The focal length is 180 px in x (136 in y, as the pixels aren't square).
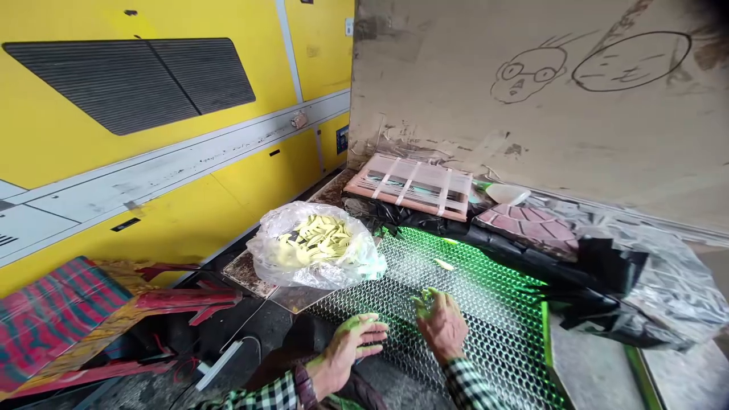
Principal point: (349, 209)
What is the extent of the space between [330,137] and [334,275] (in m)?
1.47

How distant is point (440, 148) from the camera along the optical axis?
511mm

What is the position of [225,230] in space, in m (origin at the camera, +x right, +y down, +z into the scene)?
(-0.754, 0.173, 1.088)

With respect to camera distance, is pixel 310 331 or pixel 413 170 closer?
pixel 413 170

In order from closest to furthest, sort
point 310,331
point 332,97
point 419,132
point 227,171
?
point 419,132 < point 310,331 < point 227,171 < point 332,97

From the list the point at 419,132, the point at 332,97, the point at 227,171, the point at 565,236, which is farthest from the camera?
the point at 332,97

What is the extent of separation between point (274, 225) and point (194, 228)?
79.0 cm

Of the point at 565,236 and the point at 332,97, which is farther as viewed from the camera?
the point at 332,97

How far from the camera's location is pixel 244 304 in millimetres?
1162

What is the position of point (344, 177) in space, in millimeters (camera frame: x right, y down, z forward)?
(-19, -167, 725)

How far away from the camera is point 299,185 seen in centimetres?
150.0

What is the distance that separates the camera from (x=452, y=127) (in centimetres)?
45.2

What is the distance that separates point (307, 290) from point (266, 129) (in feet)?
3.40

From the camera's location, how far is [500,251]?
0.40 m

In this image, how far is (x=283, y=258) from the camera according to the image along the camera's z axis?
44.6 centimetres

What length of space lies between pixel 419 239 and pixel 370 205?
246mm

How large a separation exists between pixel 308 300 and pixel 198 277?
1160 mm

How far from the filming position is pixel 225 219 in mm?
1059

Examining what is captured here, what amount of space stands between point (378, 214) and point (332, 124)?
1.28m

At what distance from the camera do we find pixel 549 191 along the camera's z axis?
47.5 cm

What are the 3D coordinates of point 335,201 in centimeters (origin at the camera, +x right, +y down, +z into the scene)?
(-4.7, -3.6, 62.2)

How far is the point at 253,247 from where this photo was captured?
1.411ft

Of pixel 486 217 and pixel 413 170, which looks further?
pixel 413 170
